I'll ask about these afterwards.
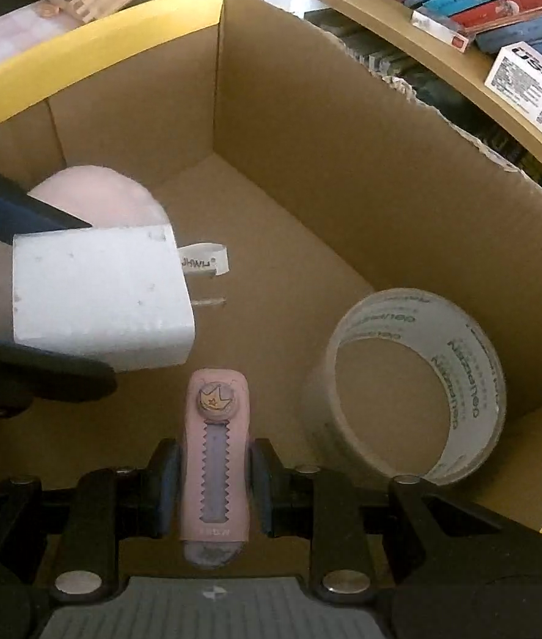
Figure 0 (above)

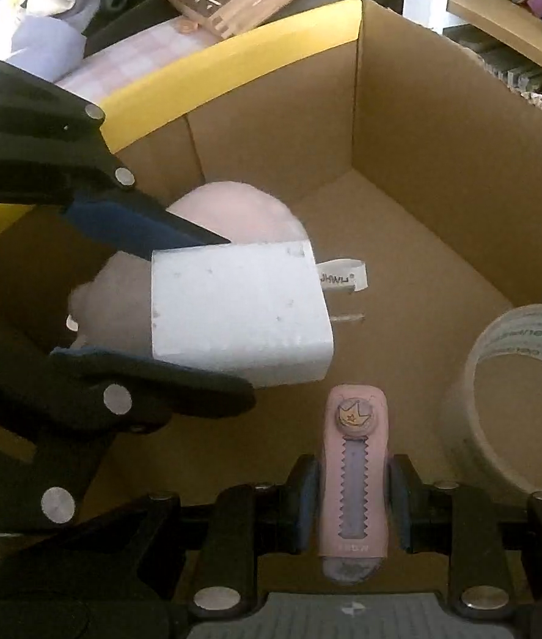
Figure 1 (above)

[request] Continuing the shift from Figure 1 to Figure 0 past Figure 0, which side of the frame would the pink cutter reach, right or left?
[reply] left
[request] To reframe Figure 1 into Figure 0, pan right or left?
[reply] right
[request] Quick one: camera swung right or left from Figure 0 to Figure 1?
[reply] left
